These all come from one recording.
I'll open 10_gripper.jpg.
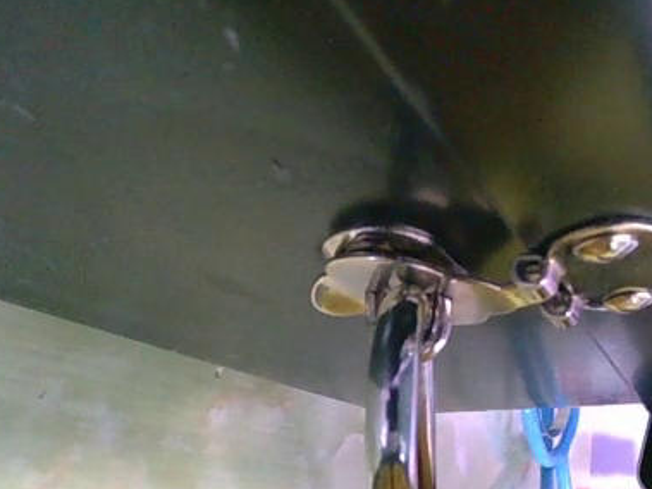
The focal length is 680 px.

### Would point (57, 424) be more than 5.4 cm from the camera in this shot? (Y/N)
Y

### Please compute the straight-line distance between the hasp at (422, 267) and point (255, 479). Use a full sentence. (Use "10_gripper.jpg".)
Measured point to point, the hasp at (422, 267) and point (255, 479) are 11.7 cm apart.

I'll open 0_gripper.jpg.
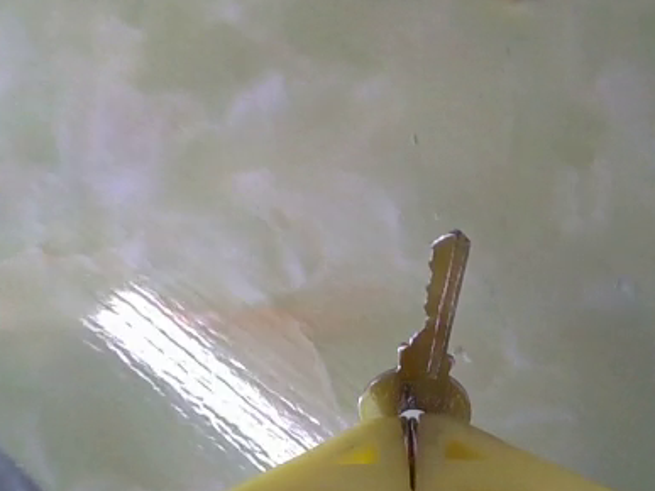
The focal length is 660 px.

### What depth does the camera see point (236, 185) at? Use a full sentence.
The z-distance from the camera to point (236, 185) is 16.9 cm.

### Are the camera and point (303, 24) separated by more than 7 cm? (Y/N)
Y

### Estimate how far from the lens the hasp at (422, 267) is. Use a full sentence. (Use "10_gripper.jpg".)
The camera sees the hasp at (422, 267) at a depth of 6.8 cm.

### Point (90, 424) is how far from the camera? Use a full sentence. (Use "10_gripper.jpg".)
The camera is separated from point (90, 424) by 12.8 cm.

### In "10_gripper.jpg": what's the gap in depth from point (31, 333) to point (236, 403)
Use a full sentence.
Point (236, 403) is farther from the camera than point (31, 333) by 4.3 cm.

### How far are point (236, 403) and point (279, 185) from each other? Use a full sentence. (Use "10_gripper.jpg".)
The distance separating point (236, 403) and point (279, 185) is roughly 10.9 cm.

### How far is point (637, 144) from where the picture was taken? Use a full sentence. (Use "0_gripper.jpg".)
Point (637, 144) lies at roughly 14.2 cm from the camera.

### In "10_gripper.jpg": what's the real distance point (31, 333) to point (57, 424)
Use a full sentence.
Measured point to point, point (31, 333) and point (57, 424) are 1.7 cm apart.

